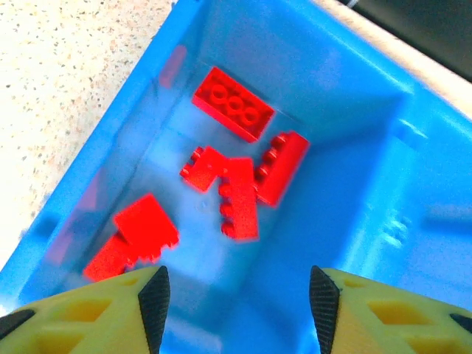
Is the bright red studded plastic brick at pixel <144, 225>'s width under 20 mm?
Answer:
no
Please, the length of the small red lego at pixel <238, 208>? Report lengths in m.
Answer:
about 0.063 m
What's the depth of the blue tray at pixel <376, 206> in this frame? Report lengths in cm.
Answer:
about 16.4 cm
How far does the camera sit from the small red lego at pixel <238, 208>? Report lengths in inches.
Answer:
about 8.8 in
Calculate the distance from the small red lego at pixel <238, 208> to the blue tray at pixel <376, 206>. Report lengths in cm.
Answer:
about 9.9 cm
